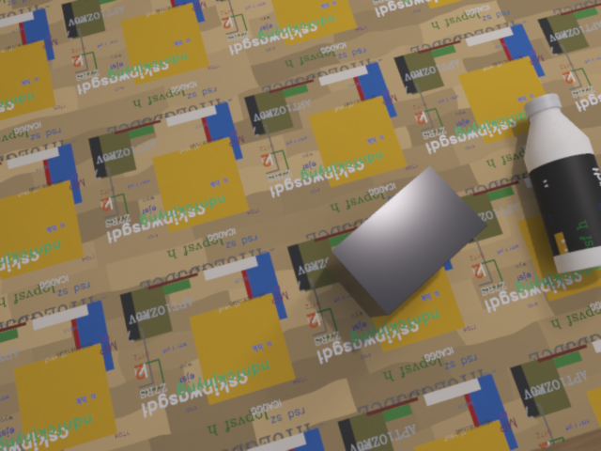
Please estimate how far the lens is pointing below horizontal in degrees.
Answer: 77
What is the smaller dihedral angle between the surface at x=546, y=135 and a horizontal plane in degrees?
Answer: 48
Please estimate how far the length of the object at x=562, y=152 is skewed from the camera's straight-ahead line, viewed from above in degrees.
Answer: 9
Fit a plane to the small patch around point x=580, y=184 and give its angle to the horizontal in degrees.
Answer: 12
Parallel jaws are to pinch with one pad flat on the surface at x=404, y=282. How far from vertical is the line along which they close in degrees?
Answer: 0
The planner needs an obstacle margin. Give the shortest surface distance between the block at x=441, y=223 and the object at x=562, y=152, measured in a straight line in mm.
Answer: 82
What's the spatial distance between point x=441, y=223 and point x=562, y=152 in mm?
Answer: 146
